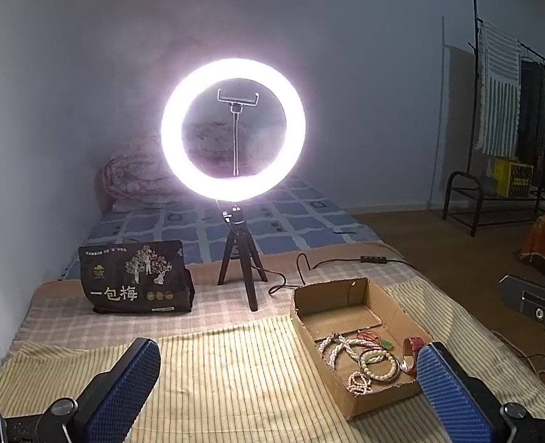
### Estimate the camera's range to point column 130, row 237.
about 1.00 metres

### Of the two, point column 315, row 183 and point column 143, row 193, which is closest to the camera?
point column 143, row 193

### Do you think point column 471, row 57 or point column 186, row 209 is closer to the camera?
point column 186, row 209

### Please compare point column 250, row 440 and point column 100, row 35 and say which is nearer to the camera.
point column 250, row 440

